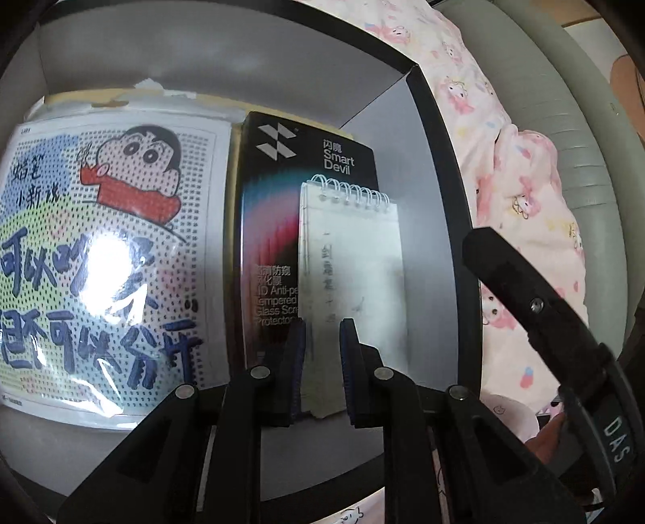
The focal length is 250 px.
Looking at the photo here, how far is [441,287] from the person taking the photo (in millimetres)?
141

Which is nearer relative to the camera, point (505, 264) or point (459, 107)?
point (505, 264)

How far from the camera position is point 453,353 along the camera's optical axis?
0.130 meters

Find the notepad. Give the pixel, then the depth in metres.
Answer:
(354,258), 0.150 metres

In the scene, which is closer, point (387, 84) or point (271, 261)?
point (271, 261)

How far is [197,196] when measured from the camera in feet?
0.370

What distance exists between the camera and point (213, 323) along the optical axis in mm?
111

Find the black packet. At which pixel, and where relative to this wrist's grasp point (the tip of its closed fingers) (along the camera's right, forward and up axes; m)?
(274,194), offset (-0.027, 0.004, 0.075)

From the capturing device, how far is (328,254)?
0.466ft

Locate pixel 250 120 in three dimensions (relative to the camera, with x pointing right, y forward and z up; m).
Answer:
(-0.046, 0.133, 0.091)

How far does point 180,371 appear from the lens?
9.9cm

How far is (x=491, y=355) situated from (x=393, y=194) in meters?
0.234

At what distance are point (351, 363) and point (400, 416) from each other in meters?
0.032

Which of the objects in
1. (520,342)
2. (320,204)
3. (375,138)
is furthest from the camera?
(520,342)

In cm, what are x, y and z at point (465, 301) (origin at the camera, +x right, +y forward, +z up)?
(8.2, 12.5, -2.1)

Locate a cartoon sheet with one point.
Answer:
[108,249]

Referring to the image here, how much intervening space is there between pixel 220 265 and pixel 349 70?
0.521 ft

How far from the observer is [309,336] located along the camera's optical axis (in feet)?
0.432

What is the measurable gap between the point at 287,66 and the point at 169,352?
0.188 m

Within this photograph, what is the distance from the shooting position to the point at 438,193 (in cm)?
14.1

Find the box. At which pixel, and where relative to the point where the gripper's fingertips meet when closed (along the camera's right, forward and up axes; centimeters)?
(440,169), offset (7.5, 0.7, 9.6)
